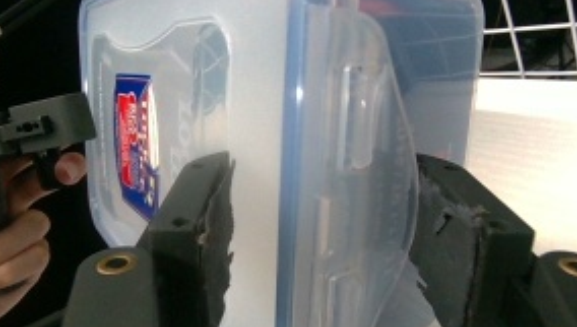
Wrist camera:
> Is the surface at column 224, row 25 set back farther from the camera than the surface at column 366, row 66?
yep
> Find the depth of the surface at column 279, row 61.
About 87 mm from the camera.
> closer one? the surface at column 567, row 287 / the box at column 250, row 131
Going with the surface at column 567, row 287.
> Please report the distance between the lens and the lid latch at column 364, row 151.
Somewhere near 89 mm.
